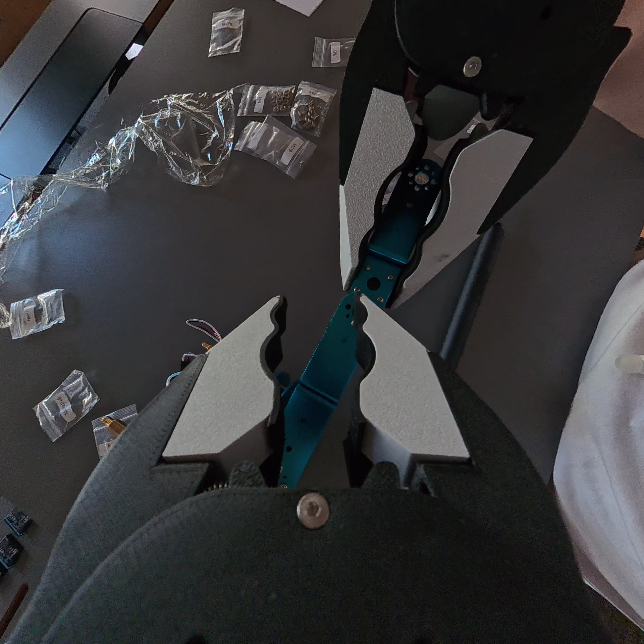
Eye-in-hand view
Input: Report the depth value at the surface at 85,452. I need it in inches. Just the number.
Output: 9.9
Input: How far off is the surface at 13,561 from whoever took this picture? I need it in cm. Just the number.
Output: 58.2
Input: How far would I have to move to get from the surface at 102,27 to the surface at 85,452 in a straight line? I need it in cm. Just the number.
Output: 52.1
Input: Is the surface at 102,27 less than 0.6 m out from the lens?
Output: yes
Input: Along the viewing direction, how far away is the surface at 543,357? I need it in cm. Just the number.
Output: 22.6
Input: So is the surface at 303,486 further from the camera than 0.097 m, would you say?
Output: yes
